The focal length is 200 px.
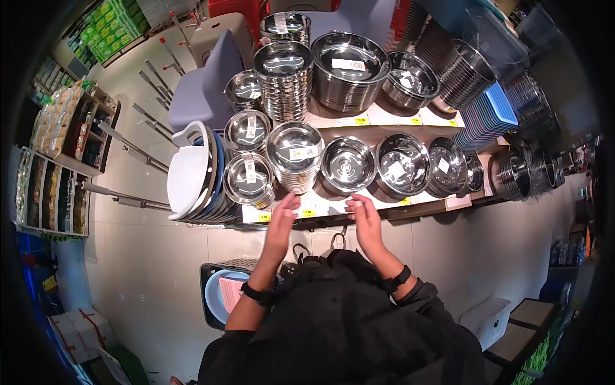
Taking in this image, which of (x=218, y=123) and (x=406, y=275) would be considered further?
(x=218, y=123)

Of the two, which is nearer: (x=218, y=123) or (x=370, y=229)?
(x=370, y=229)

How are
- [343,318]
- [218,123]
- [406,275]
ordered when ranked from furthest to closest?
[218,123], [406,275], [343,318]

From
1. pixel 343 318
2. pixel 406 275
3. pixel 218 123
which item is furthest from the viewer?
pixel 218 123

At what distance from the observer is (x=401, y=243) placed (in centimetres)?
133.1

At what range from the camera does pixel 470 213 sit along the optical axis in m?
1.303

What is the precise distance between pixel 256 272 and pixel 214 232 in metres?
1.111

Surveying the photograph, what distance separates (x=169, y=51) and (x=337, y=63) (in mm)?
1036

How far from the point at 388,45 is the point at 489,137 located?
0.677 metres

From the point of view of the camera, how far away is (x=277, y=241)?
0.357 metres

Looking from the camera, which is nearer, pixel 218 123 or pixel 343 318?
pixel 343 318

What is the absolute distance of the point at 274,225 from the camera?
14.57 inches

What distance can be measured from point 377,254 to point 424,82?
504mm

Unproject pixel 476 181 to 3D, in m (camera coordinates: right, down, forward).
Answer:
(0.757, -0.039, 0.638)

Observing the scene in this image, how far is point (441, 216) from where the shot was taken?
1335 millimetres

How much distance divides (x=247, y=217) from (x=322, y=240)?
0.835 metres

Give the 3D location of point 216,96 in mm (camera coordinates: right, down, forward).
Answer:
(-309, -317, 561)

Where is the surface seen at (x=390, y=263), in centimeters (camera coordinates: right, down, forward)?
(17.5, 15.7, 37.1)

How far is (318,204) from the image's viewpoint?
602 mm

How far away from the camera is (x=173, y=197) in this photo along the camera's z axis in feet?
2.260

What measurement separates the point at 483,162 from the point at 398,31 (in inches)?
30.56

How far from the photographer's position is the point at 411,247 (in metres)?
1.323

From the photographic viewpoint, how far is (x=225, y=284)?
0.836 metres
